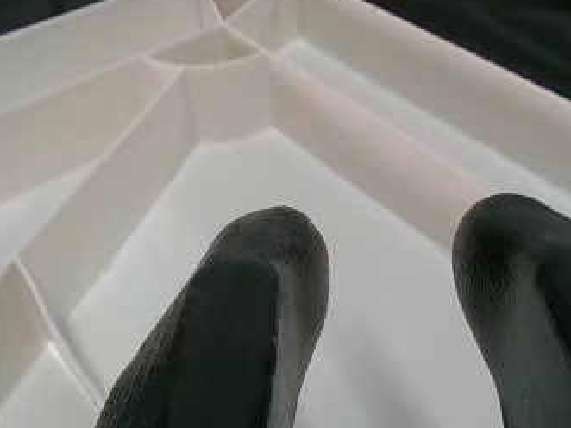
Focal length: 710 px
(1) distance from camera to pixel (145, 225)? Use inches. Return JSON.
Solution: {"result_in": 8.8}
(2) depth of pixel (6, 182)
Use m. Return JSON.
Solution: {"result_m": 0.235}
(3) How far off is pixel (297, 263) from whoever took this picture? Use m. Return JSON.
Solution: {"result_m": 0.081}
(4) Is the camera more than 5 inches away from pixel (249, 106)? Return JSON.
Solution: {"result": true}
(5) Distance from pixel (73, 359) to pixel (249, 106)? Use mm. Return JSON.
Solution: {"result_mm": 115}
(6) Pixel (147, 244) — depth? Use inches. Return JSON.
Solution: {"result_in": 8.5}
